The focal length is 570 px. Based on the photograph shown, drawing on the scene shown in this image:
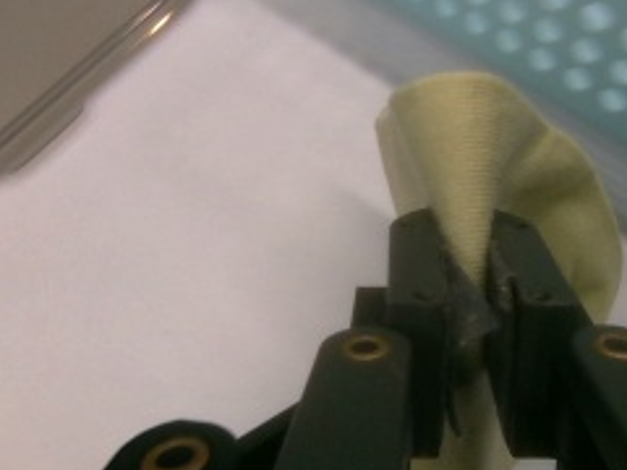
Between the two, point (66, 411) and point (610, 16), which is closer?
point (610, 16)

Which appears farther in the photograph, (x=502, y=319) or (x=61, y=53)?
(x=61, y=53)

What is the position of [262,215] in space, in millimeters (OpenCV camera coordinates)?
(-18, -7, 219)

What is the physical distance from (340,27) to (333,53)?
0.015m

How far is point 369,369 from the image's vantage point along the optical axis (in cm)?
6.8

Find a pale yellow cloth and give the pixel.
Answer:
(505, 171)

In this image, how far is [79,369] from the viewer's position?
8.19 inches

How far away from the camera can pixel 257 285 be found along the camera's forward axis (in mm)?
207

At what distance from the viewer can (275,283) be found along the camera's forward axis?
0.677 ft

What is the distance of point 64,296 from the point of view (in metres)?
0.221

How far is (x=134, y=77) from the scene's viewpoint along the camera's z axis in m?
0.259

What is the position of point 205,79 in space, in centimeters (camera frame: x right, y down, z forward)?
(-4.5, -6.7, 25.1)

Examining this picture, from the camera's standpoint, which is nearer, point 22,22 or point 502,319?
point 502,319

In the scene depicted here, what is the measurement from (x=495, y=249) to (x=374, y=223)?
0.384ft

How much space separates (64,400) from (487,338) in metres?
0.165

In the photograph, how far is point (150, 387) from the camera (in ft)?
0.657

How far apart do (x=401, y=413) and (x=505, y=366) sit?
2.7 cm

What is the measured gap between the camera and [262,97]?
241 millimetres
